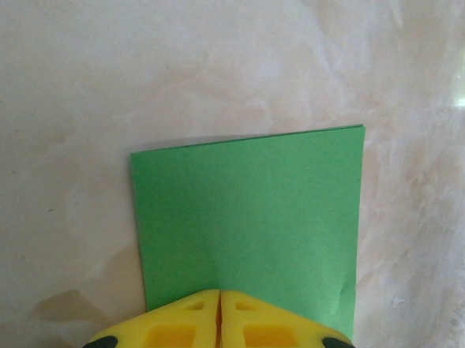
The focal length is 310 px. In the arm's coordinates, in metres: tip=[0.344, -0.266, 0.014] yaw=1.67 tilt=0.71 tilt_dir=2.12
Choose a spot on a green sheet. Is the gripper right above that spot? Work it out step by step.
Green sheet: pixel (253, 216)
Going straight down, the gripper lands at: (216, 304)
Gap right in the picture ~ 0.014 m
Gap up in the picture ~ 0.026 m
Picture right, in the arm's axes = (cos(yaw), sin(yaw)) = (cos(1.67), sin(1.67)) = (-0.099, 0.995)
Picture up, in the arm's axes = (-sin(yaw), cos(yaw)) = (-0.995, -0.099)
Move = gap right * picture right + gap up * picture up = 0.014 * (-0.099, 0.995) + 0.026 * (-0.995, -0.099) = (-0.027, 0.011) m
New position = tip + move = (0.344, -0.266) + (-0.027, 0.011) = (0.317, -0.255) m
Distance to move = sqrt((-0.027)**2 + 0.011**2) = 0.029 m
Lined up (within 0.02 m)? 0.029 >= 0.02, so no
